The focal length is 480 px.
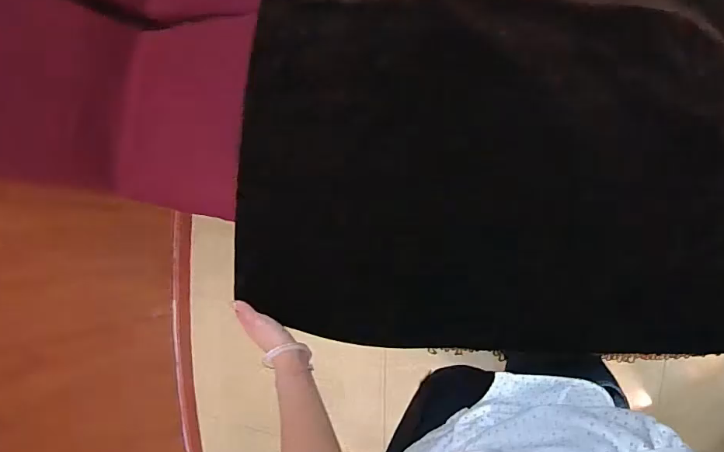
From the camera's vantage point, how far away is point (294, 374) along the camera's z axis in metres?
0.513

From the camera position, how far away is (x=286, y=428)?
466mm

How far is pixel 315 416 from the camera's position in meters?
0.481

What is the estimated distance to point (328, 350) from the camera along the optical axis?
1.515m

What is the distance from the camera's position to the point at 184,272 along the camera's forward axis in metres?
1.561

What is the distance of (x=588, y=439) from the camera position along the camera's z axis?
0.257 meters

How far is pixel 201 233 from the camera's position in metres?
1.594

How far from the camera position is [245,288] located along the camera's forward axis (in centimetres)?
59.8

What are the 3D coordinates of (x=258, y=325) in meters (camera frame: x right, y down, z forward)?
(-0.130, 0.122, 0.568)

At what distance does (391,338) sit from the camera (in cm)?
56.5
